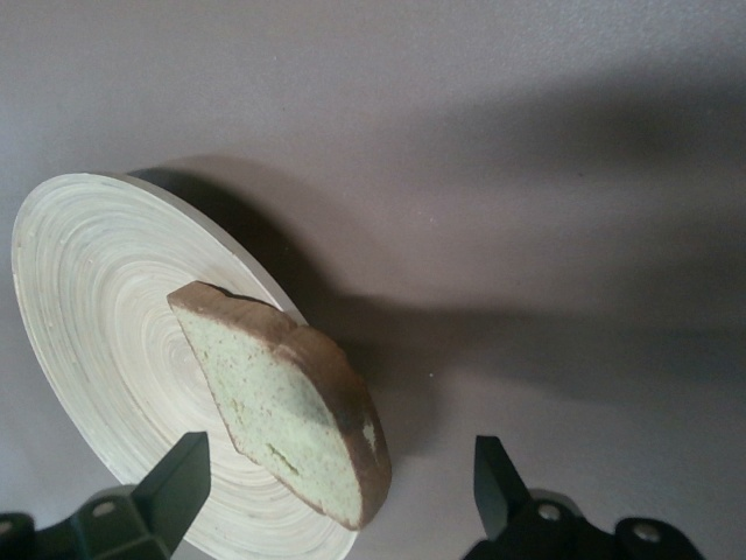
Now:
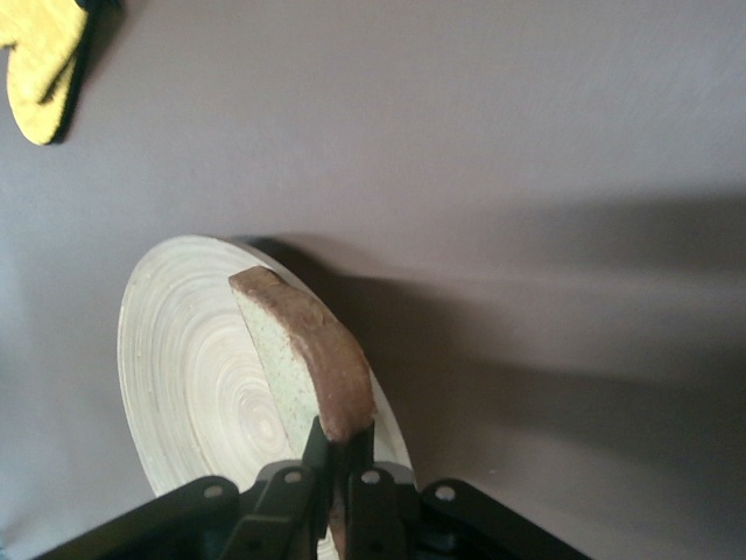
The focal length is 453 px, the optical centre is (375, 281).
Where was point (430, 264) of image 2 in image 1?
[331, 163]
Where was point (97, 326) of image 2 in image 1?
[8, 305]
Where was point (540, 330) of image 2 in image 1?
[455, 215]
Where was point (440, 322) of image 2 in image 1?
[352, 227]
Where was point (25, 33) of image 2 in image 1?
out of view
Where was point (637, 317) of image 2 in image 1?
[551, 180]
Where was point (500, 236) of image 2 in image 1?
[398, 115]
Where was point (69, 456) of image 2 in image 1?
[21, 448]
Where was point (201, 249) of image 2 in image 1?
[77, 189]
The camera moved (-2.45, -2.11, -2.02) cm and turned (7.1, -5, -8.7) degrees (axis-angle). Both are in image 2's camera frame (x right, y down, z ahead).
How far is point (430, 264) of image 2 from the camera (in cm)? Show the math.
Match in image 1: (331, 163)
Lens distortion: small
With the camera's turn undone = (331, 163) rotated by (-7.1, 5, 8.7) degrees = (385, 219)
Shift in x = 385 - 430 = -45 px
Pixels from centre = 385 - 375 = 10 px
Depth = (focal length * move right - pixels from centre * move ahead) / shift = (453 * (-2.45) - 10 * (-2.02)) / (-45) = (-1109.85 - (-20.2)) / (-45) = -1089.65 / (-45) = 24.2 cm
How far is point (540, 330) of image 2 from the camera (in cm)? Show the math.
Match in image 1: (455, 215)
Lens distortion: small
With the camera's turn undone = (455, 215) rotated by (-7.1, 5, 8.7) degrees = (500, 287)
Shift in y = 287 - 330 = -43 px
Pixels from centre = 287 - 281 = 6 px
Depth = (focal length * move down - pixels from centre * move ahead) / shift = (453 * (-2.11) - 6 * (-2.02)) / (-43) = (-955.83 - (-12.12)) / (-43) = -943.71 / (-43) = 21.9 cm
